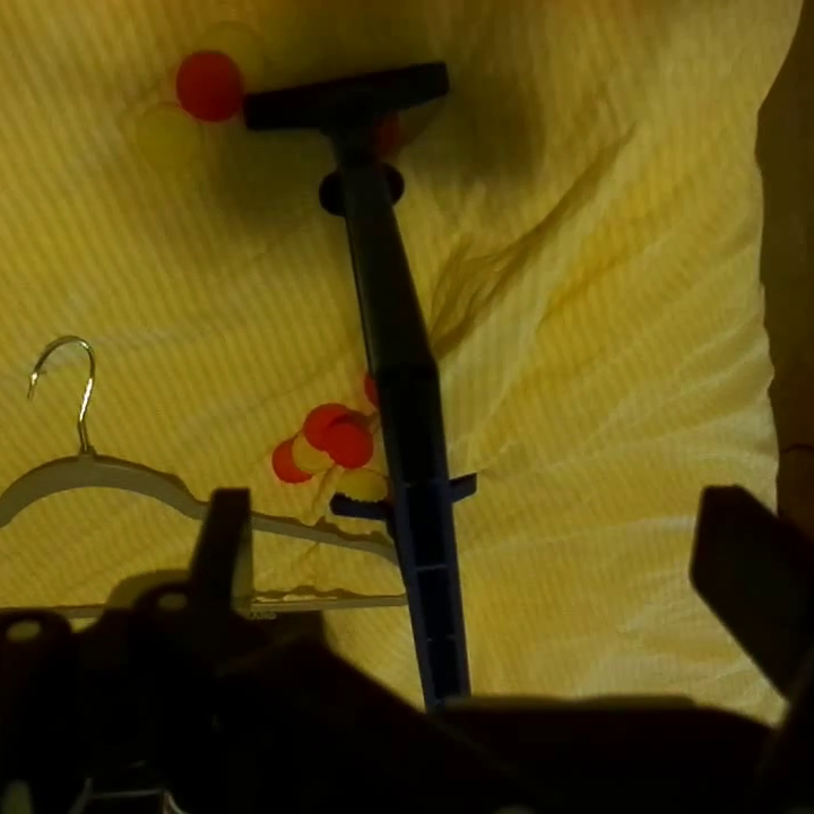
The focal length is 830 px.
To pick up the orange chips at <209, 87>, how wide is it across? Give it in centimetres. 3.2
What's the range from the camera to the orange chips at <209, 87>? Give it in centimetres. 39.1
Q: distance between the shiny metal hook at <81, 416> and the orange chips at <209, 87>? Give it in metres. 0.202
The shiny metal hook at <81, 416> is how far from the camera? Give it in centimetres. 48.5
